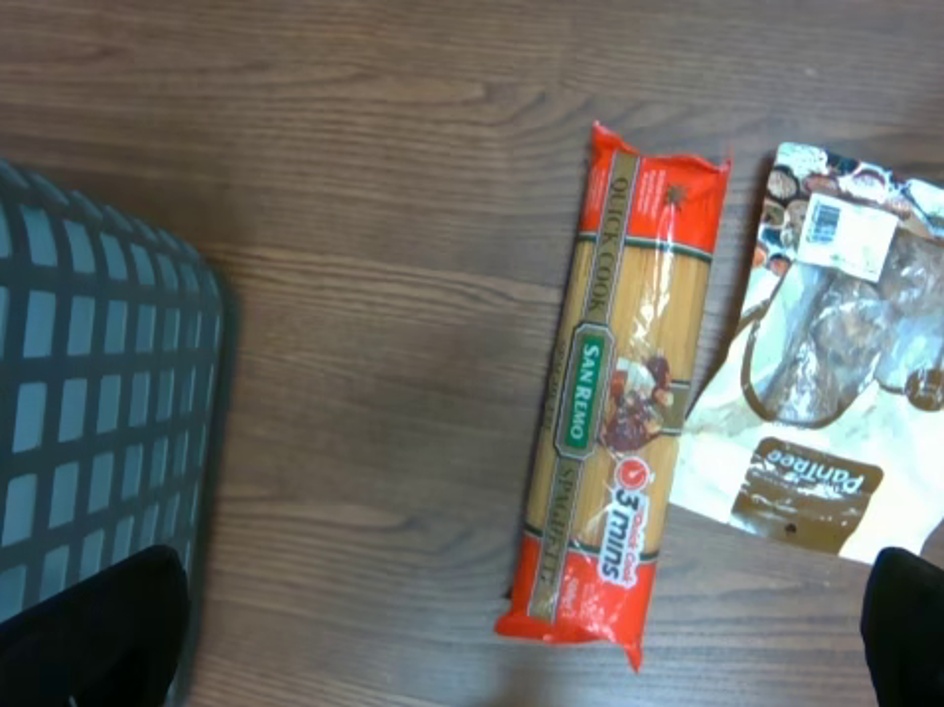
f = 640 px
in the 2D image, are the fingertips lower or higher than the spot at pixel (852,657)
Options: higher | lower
higher
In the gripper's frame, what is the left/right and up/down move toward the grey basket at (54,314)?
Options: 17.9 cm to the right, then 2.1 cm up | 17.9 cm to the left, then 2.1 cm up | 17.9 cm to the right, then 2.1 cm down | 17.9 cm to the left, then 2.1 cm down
17.9 cm to the left, then 2.1 cm down
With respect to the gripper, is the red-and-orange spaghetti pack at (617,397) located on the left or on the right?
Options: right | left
right
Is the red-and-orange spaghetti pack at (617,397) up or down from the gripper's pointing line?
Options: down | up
down
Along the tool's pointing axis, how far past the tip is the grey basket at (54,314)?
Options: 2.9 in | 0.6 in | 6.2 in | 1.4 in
6.2 in
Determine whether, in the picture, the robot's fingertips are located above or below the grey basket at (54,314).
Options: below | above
below
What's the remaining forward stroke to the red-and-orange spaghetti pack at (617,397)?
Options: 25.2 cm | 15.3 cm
25.2 cm
